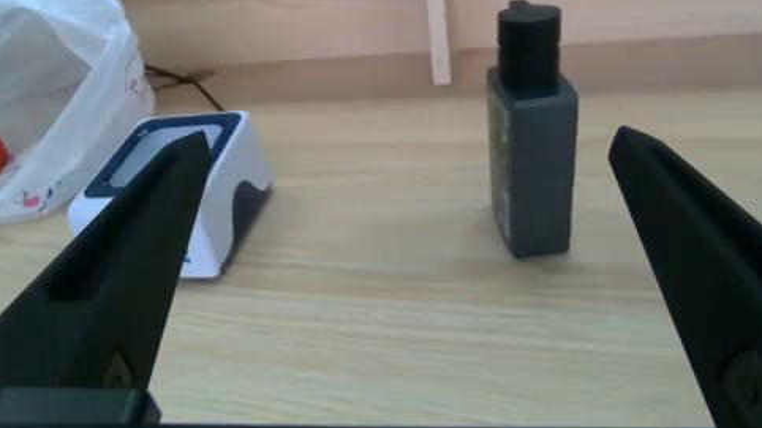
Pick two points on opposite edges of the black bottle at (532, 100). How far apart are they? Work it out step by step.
Real span ≈ 13.7 cm
Edge pixels: (532, 5), (532, 255)
Span in pixels = 255 − 5 = 250 px
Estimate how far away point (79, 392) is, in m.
0.06
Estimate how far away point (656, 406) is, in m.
0.21
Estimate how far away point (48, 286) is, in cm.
7.8
